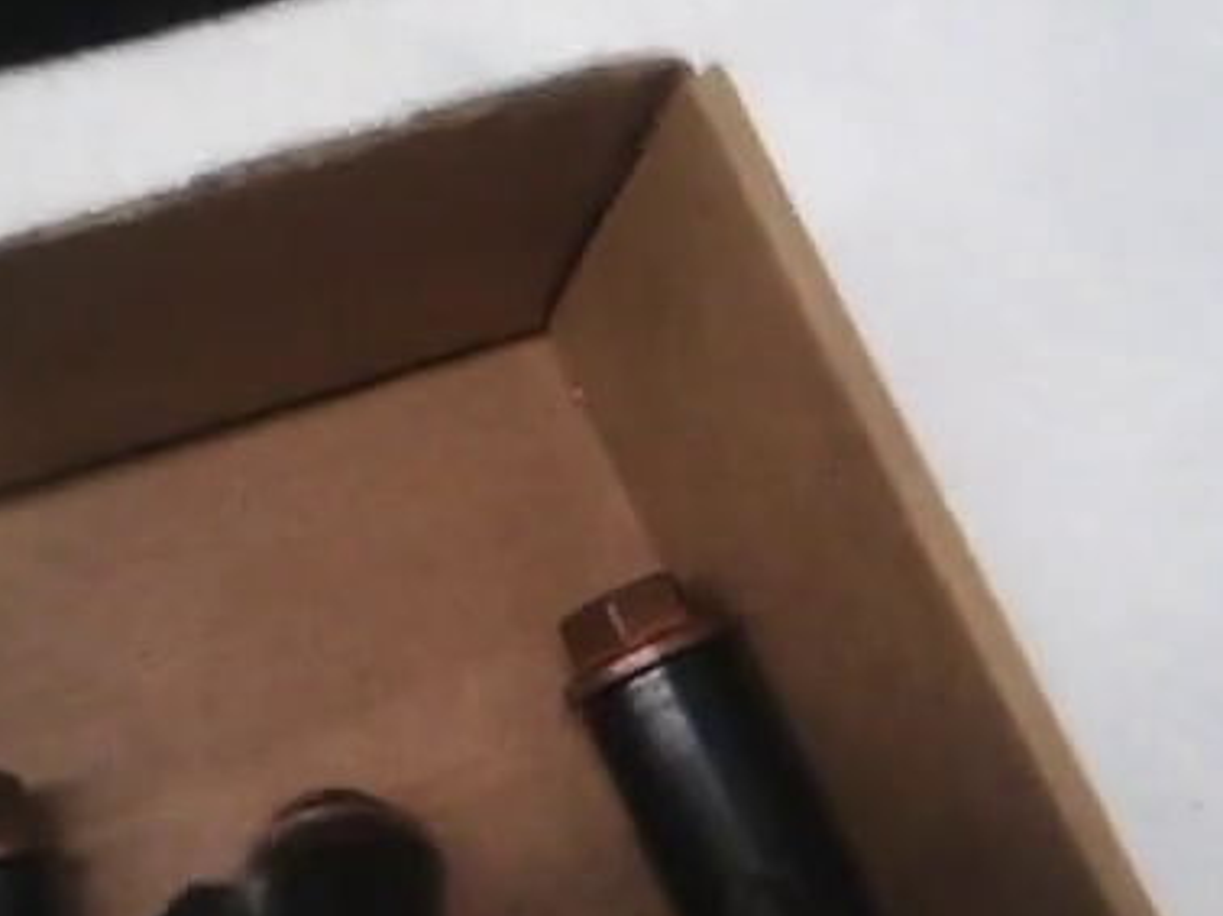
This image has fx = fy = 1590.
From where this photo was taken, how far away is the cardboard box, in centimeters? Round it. about 18 centimetres
